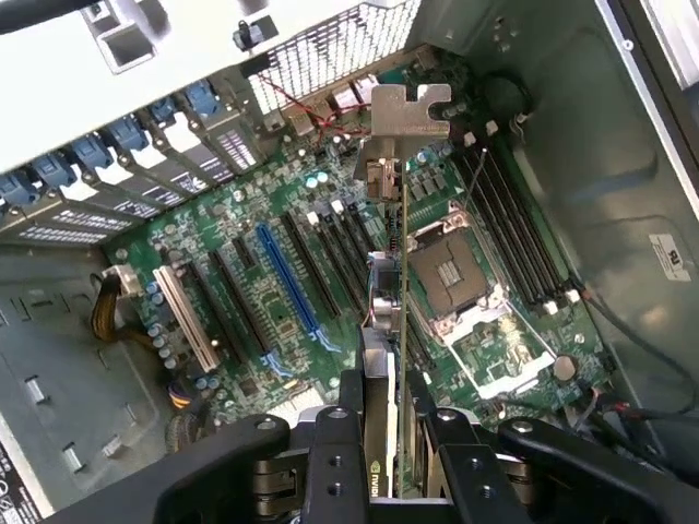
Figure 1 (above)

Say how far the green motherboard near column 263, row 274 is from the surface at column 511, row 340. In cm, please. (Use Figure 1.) 21 centimetres
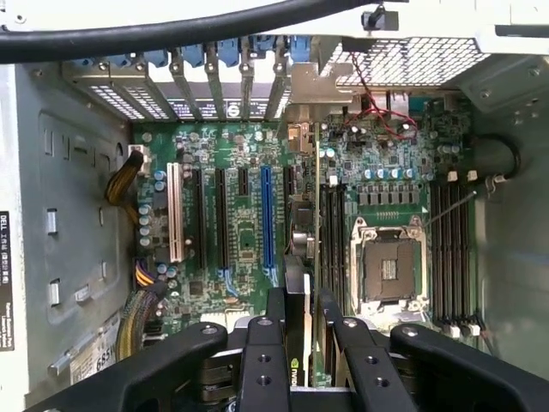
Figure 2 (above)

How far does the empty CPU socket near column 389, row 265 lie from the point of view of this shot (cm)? 32 centimetres
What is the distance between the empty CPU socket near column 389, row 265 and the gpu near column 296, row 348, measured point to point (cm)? 21 centimetres
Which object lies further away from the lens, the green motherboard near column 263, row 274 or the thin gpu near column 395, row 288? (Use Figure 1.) the green motherboard
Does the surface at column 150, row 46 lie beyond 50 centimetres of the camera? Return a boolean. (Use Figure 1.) false
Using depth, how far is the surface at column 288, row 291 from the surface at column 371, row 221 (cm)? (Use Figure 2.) 20 centimetres
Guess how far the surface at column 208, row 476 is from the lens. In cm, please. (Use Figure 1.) 8 centimetres
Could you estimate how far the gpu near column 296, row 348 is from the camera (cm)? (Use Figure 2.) 14 centimetres
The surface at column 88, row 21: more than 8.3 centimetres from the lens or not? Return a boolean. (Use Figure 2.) true
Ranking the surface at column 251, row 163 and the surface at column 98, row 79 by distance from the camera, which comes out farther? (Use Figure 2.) the surface at column 251, row 163
